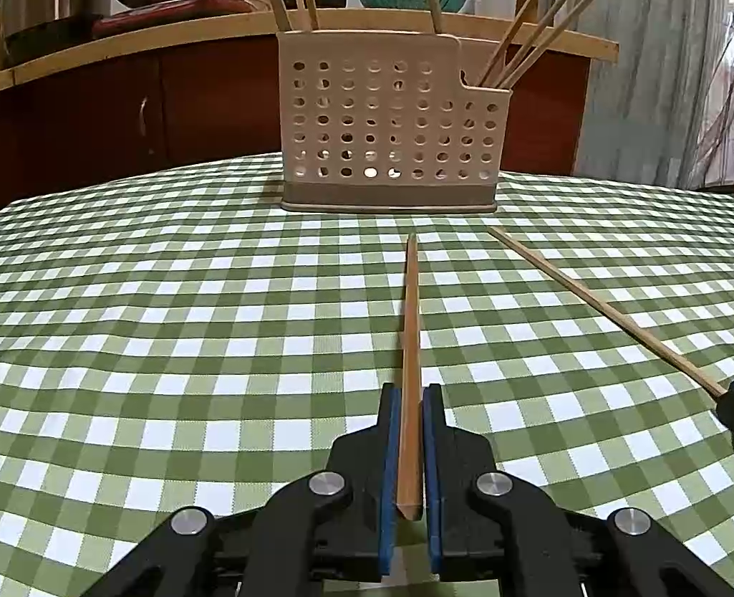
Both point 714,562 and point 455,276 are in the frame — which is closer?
point 714,562

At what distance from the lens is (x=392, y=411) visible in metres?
0.109

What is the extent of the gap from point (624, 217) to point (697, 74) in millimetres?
1487

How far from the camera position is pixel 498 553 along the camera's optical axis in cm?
6.3

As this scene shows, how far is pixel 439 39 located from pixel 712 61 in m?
1.645

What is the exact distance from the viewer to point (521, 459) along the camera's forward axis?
155mm

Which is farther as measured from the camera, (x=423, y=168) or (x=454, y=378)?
(x=423, y=168)

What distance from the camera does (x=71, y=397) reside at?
6.86 inches

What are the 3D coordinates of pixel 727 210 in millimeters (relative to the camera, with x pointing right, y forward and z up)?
(469, 428, 115)

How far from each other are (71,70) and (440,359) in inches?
32.26

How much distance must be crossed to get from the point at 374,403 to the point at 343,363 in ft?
0.098

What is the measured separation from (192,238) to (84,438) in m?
0.190

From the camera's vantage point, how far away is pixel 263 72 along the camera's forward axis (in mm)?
625

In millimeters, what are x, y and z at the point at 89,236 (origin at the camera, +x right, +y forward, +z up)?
(-244, 327, 52)

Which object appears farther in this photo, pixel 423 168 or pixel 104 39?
pixel 104 39

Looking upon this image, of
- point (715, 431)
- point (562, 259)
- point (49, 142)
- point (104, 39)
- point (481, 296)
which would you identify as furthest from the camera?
point (49, 142)

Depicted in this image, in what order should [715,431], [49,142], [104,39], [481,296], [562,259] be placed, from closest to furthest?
[715,431] < [481,296] < [562,259] < [104,39] < [49,142]

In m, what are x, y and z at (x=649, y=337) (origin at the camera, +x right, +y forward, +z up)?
(0.158, 0.211, -0.023)

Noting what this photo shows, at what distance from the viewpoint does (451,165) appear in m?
0.337

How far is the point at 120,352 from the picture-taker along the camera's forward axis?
204 mm

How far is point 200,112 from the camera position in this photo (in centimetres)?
65.6

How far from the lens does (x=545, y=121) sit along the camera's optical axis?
2.217 feet

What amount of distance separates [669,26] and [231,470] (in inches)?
75.83
